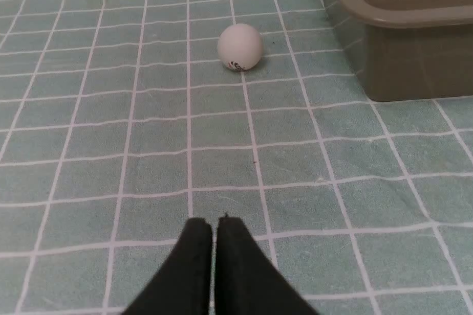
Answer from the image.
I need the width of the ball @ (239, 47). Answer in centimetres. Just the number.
3.9
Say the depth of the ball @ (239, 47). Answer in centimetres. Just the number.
38.5
